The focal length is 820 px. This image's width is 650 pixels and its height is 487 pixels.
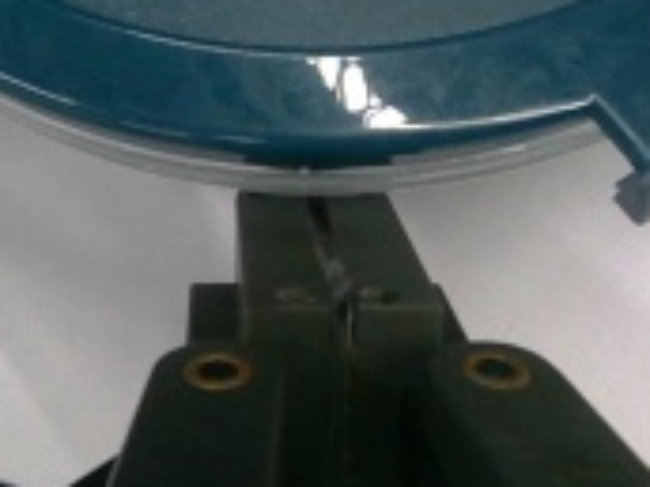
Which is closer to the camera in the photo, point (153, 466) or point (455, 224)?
point (153, 466)

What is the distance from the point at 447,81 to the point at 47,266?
0.092 meters

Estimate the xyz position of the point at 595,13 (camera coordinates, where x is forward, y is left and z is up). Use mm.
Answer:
(74, -24, 20)

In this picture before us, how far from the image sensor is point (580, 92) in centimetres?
7.2

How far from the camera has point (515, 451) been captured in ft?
0.209

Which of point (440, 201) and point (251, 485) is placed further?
point (440, 201)

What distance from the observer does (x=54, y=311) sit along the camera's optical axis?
140 millimetres

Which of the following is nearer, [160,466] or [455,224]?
[160,466]

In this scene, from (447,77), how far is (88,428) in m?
0.093

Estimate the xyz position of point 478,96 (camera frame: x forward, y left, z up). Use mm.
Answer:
(72, -13, 13)

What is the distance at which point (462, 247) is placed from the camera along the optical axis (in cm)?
14.3

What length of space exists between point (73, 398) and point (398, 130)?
0.293ft

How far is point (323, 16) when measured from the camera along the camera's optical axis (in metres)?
0.074

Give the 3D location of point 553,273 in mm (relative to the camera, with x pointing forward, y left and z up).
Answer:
(143, -38, -5)

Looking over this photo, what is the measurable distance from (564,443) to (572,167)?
0.294 feet

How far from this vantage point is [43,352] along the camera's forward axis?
13.8 cm

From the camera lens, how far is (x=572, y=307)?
143 millimetres

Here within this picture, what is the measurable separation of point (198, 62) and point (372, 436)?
0.123 feet

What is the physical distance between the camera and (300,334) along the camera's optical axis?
7.6cm

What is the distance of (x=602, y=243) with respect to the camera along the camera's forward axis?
0.474ft
